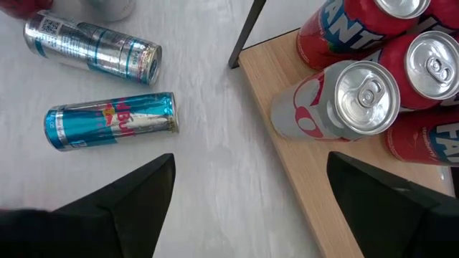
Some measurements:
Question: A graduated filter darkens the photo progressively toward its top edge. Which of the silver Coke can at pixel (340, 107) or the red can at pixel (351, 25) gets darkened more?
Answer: the red can

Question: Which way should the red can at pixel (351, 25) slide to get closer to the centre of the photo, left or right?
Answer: left

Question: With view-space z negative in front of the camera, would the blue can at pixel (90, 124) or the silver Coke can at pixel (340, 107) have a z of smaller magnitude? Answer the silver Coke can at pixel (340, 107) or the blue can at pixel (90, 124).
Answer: the silver Coke can

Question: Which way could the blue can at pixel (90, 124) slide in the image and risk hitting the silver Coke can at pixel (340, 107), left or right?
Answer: right

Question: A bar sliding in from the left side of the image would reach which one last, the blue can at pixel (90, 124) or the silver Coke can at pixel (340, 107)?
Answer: the silver Coke can

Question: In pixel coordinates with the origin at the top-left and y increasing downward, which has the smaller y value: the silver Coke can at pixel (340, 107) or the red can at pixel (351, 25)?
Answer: the red can

